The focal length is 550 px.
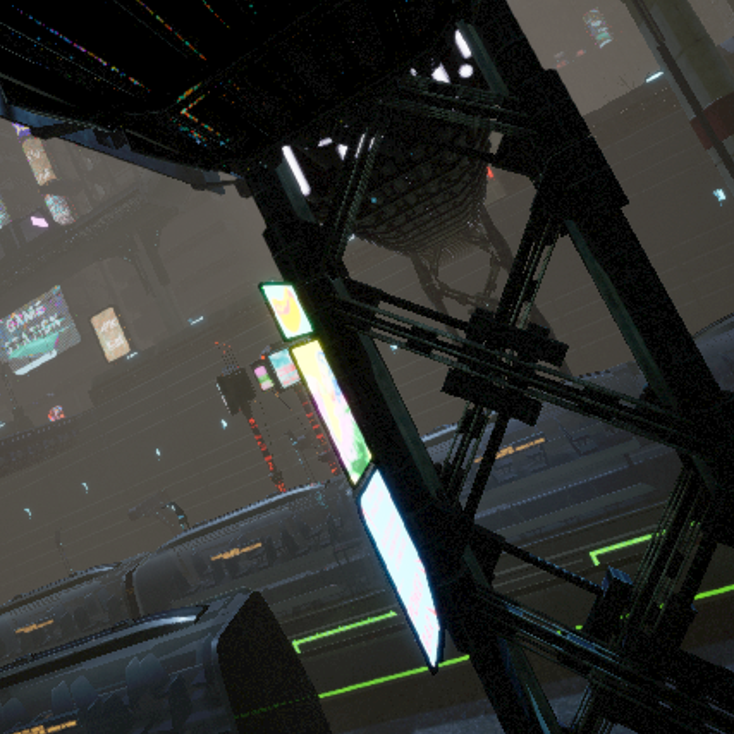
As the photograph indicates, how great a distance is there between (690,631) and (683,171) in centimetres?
2264

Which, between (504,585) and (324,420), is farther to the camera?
(504,585)

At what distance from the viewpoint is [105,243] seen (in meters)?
38.8

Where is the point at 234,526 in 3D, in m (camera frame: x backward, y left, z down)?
(-36.41, 8.84, 10.20)

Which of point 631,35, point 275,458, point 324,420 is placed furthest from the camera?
point 631,35

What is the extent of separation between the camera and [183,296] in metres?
46.2

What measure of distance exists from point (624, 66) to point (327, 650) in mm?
90379

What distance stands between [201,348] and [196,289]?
40.5ft

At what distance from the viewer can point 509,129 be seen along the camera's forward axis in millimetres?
4815

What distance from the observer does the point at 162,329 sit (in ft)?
154

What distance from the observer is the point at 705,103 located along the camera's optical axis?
56.0 feet

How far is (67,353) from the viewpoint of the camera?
48.8m

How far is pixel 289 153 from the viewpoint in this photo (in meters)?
6.72

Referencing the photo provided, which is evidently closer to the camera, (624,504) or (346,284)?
(346,284)

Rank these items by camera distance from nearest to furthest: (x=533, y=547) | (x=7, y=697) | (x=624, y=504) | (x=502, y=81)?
(x=502, y=81)
(x=533, y=547)
(x=624, y=504)
(x=7, y=697)

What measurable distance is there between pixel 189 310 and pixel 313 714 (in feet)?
131

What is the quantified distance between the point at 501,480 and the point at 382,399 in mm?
10510

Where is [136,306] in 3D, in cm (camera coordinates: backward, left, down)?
(-4741, 2106, -552)

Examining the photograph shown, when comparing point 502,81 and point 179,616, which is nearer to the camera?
point 502,81

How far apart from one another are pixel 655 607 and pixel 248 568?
1331 centimetres

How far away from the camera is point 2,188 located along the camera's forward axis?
4970cm

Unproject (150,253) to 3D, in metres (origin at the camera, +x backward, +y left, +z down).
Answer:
(-38.56, 16.24, -8.48)

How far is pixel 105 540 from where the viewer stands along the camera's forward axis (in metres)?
38.4
